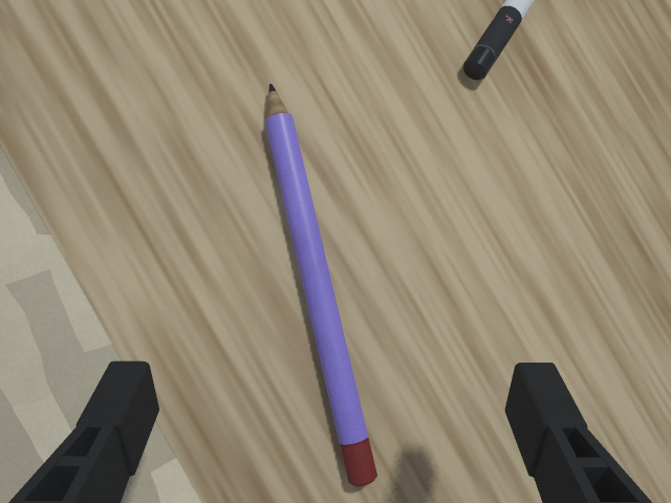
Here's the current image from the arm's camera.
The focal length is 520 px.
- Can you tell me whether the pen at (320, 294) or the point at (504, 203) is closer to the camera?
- the pen at (320, 294)
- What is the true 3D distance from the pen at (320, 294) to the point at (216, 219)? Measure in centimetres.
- ~4 centimetres
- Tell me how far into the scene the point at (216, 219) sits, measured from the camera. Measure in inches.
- ~7 inches
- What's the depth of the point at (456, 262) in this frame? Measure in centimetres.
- ~19 centimetres
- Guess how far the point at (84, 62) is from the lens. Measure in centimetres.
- ~18 centimetres
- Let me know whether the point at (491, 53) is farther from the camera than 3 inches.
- yes
